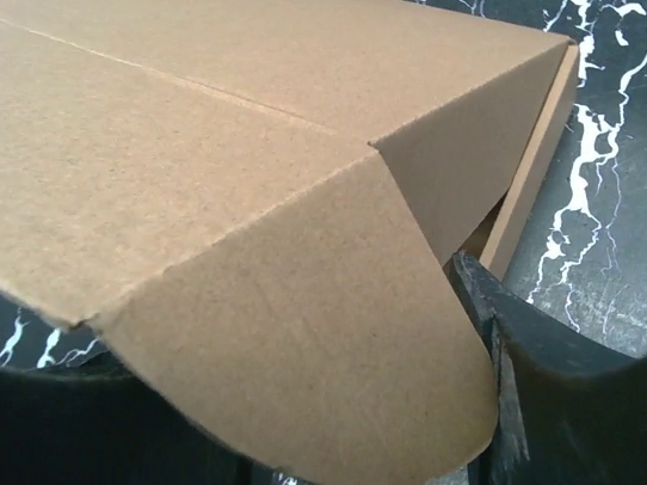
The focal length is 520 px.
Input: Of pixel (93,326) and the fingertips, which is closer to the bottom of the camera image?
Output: pixel (93,326)
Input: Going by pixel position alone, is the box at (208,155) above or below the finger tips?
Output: above
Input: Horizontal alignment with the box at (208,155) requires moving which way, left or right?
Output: left
